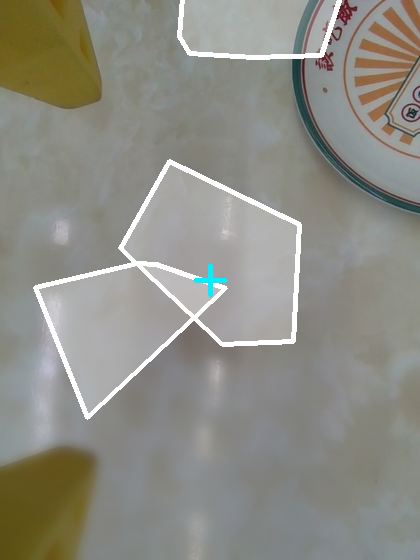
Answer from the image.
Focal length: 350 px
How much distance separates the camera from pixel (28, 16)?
~6.4 cm

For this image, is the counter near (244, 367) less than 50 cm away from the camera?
yep

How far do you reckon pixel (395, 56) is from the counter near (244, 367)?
~23.2 cm

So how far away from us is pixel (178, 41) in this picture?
~25.8 cm

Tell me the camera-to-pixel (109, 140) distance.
~25.9 cm

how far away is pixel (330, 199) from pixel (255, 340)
~10.8 cm

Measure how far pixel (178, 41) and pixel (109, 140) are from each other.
~9.1 cm

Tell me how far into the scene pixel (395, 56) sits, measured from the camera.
~22.8 cm

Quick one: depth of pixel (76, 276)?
~25.4 cm

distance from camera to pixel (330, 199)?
~23.2 cm

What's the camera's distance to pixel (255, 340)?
~23.1 cm

